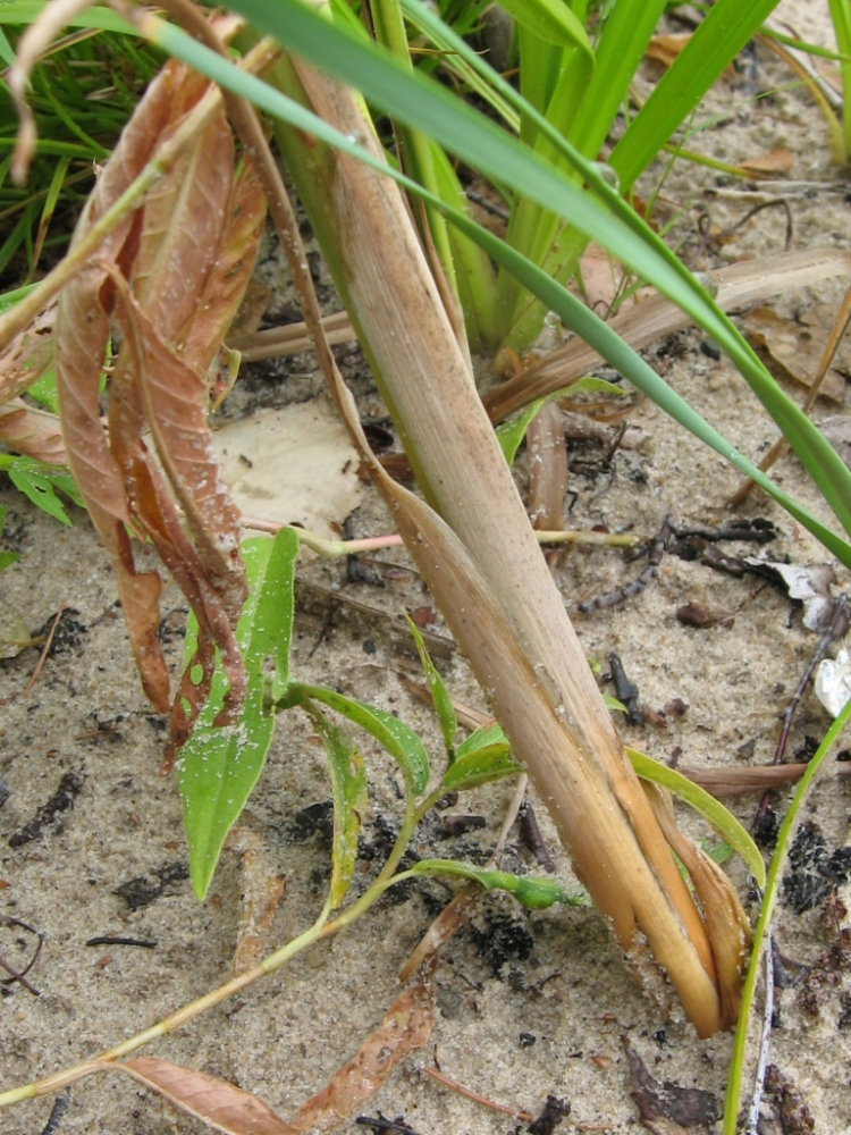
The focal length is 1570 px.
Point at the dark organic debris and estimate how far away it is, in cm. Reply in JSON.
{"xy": [668, 1096], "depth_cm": 33.0}
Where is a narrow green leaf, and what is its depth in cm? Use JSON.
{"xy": [246, 739], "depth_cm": 32.0}
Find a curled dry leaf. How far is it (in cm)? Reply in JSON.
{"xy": [163, 379], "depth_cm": 26.3}
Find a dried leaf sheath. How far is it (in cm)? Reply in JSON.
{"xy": [494, 564], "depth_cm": 30.5}
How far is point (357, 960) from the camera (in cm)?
34.5
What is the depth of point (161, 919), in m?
0.349
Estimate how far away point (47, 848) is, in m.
0.361
